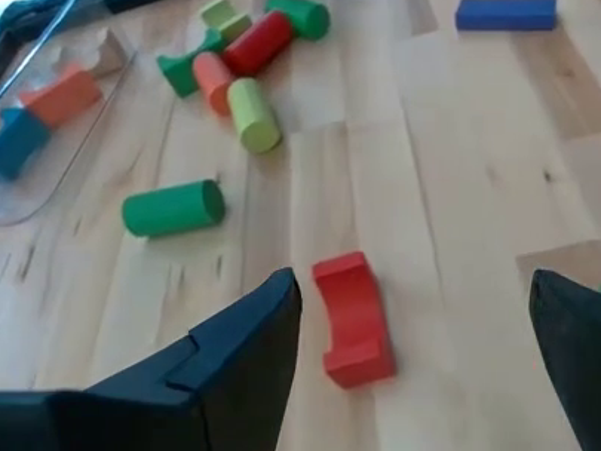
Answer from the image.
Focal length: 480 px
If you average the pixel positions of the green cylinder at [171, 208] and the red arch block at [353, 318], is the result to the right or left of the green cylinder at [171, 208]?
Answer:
right
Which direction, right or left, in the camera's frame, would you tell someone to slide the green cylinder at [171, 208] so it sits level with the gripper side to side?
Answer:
right
